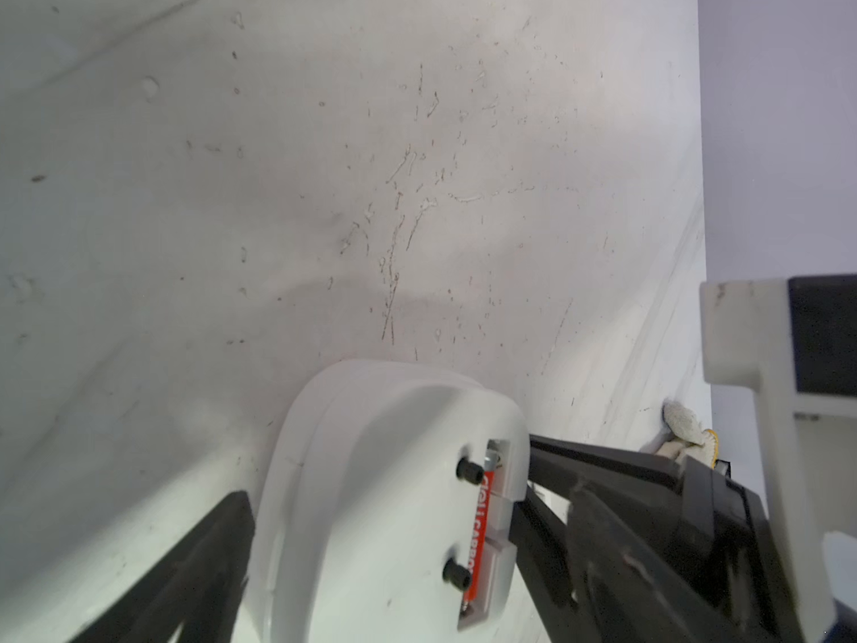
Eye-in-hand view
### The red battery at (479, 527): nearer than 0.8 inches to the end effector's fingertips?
No

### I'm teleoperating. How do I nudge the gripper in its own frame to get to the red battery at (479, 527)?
0.9 inches to the right, 1.5 inches down and 0.9 inches forward

